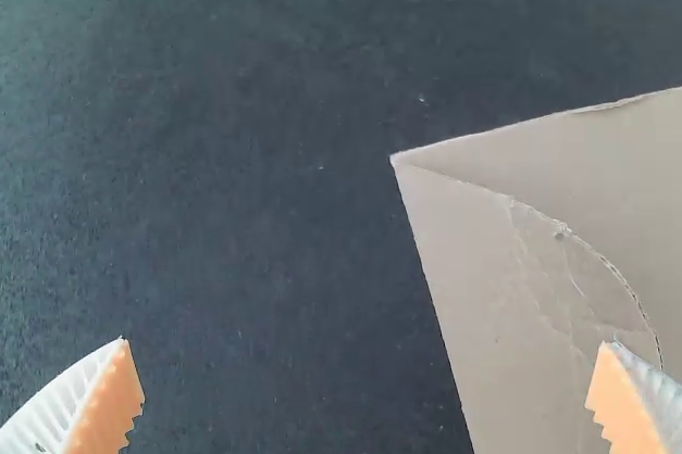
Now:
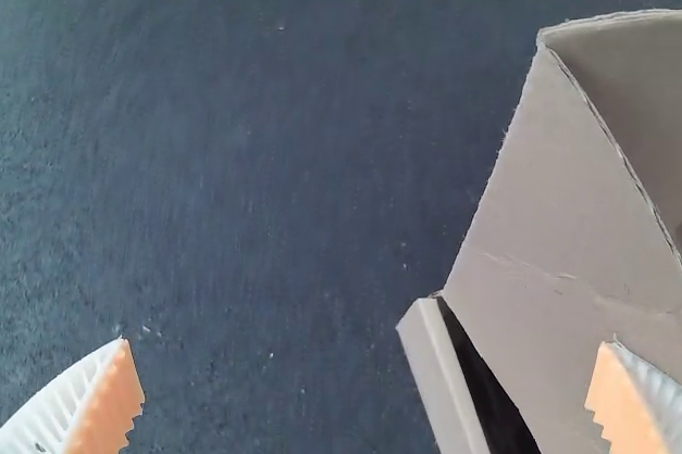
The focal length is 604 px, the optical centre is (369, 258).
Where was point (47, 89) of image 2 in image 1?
[71, 208]
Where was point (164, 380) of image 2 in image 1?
out of view
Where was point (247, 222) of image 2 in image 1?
[286, 379]
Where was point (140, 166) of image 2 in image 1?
[174, 310]
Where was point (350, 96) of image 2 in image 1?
[392, 249]
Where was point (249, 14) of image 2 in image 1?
[286, 147]
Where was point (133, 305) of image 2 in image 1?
[169, 452]
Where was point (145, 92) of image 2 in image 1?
[177, 228]
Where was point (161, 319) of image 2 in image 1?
out of view
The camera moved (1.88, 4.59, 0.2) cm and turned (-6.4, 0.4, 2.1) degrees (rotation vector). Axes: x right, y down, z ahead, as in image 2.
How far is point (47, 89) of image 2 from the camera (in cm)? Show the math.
Match in image 1: (71, 208)
Lens distortion: too large to triangulate
Depth ≈ 30.2 cm
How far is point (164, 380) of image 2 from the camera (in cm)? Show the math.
Match in image 1: out of view, so can't triangulate
Depth ≈ 26.8 cm
